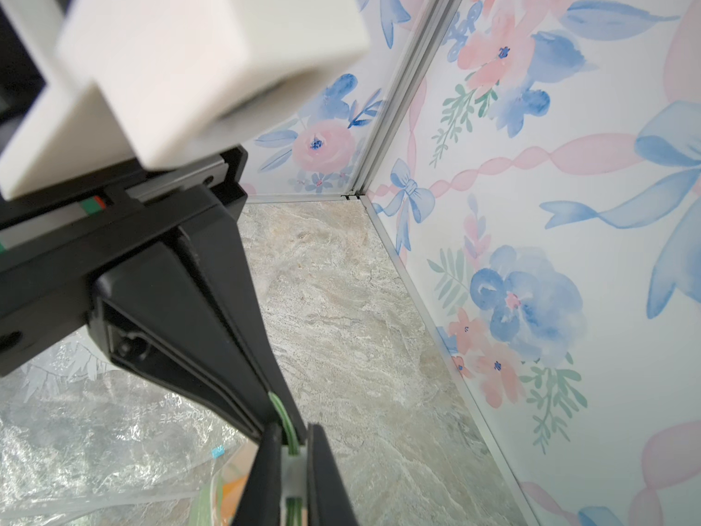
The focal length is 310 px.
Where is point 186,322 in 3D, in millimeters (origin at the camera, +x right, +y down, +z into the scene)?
(-46, 16, 81)

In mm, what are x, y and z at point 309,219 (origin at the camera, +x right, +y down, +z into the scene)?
(-90, -84, 637)

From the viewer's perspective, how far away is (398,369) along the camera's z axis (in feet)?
1.702

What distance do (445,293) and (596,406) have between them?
23.6 centimetres

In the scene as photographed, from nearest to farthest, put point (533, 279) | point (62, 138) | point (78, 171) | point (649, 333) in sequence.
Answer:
point (62, 138), point (78, 171), point (649, 333), point (533, 279)

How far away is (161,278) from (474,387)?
0.576m

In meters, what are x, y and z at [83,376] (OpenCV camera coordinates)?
(-0.334, 0.133, 0.338)

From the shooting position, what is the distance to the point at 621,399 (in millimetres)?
402

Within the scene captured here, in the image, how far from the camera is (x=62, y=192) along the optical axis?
7.3cm

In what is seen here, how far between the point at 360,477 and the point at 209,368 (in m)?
0.401

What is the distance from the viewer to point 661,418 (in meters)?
0.377

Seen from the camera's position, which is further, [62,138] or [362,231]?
[362,231]

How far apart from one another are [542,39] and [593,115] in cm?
11.6

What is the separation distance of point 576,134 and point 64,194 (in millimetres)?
492

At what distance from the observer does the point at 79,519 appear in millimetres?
276

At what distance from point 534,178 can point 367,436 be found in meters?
0.392

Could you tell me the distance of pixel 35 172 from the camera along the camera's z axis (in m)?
0.060

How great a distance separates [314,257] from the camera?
1.916 ft

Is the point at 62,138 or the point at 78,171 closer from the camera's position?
the point at 62,138

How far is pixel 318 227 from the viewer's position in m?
0.632

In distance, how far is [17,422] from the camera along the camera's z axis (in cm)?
29.1

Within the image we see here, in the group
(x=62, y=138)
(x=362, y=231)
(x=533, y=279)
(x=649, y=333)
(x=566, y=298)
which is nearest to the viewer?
(x=62, y=138)

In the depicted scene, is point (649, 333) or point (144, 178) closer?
point (144, 178)
